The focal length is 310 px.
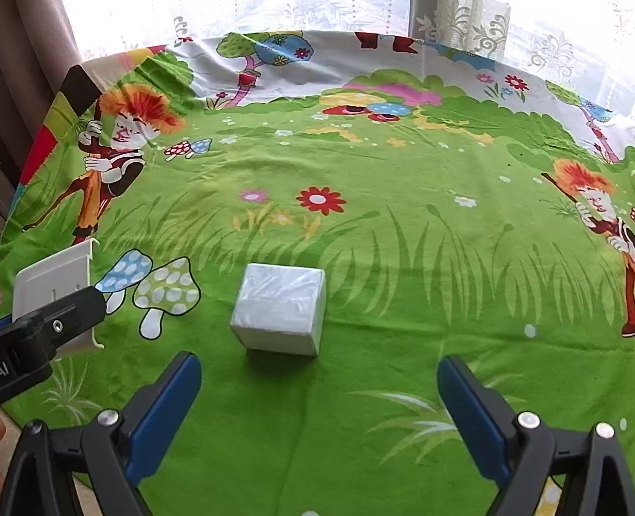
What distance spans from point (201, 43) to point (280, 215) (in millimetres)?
434

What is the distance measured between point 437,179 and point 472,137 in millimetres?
117

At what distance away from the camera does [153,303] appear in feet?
0.637

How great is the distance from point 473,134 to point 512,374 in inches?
11.50

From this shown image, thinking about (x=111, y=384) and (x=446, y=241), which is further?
(x=446, y=241)

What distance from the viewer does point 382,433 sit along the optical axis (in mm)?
141

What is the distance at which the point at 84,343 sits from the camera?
0.118m

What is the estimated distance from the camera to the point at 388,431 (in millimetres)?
142

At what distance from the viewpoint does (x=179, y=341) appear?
0.578 ft

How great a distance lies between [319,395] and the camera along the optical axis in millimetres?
157

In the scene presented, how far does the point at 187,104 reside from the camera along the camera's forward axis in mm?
377

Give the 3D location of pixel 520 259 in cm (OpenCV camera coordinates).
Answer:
(16.0, 0.0, 20.4)

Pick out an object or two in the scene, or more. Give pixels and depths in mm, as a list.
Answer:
- white cube box [280,308]: 153 mm

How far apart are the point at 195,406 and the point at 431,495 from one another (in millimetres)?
141

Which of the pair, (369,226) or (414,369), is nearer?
(414,369)

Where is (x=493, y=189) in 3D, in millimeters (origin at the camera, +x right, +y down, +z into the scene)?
(169, -67, 256)

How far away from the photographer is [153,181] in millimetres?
287

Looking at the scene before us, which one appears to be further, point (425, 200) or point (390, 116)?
point (390, 116)
